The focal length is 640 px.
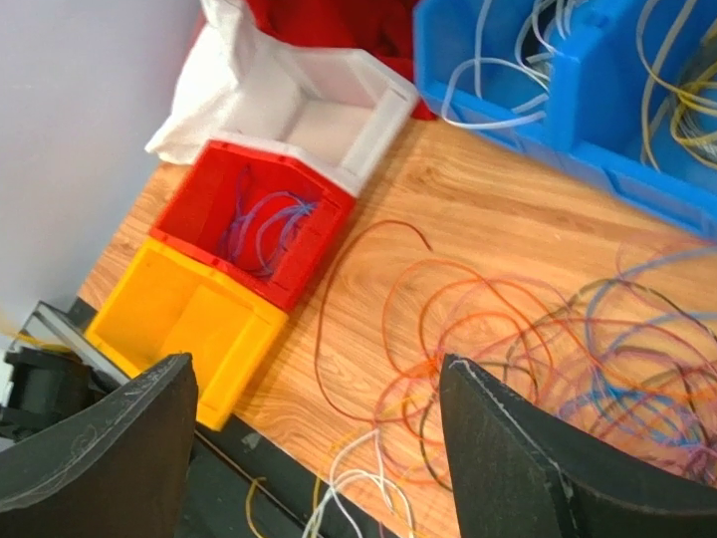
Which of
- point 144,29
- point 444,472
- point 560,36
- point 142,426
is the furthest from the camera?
point 144,29

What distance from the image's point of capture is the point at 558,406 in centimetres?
43.8

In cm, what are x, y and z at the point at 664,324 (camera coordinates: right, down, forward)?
(19.8, 3.6, 42.7)

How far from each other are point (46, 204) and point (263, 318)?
1.432 ft

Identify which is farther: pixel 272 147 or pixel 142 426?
pixel 272 147

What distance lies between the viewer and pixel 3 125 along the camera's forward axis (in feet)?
2.495

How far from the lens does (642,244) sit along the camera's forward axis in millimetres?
461

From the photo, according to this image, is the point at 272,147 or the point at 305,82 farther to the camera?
the point at 305,82

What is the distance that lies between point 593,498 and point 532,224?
465mm

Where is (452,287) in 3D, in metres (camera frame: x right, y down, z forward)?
(0.075, 0.015, 0.526)

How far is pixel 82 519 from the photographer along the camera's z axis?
0.077 m

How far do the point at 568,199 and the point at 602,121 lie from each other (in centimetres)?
6.9

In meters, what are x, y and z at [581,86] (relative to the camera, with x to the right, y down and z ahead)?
(0.144, -0.118, 0.431)

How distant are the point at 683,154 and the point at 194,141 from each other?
0.537 meters

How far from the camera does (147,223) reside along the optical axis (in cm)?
80.2

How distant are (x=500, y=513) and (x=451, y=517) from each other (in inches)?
14.56

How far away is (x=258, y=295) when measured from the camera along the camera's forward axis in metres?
0.564

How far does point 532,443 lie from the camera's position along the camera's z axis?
0.091 meters

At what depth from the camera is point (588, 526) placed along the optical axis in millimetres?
65

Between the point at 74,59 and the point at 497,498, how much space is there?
845 mm

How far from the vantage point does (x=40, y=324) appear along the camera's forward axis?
0.827 meters

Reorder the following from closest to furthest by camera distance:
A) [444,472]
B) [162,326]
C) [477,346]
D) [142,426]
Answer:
[142,426] < [444,472] < [477,346] < [162,326]

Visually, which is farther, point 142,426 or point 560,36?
point 560,36
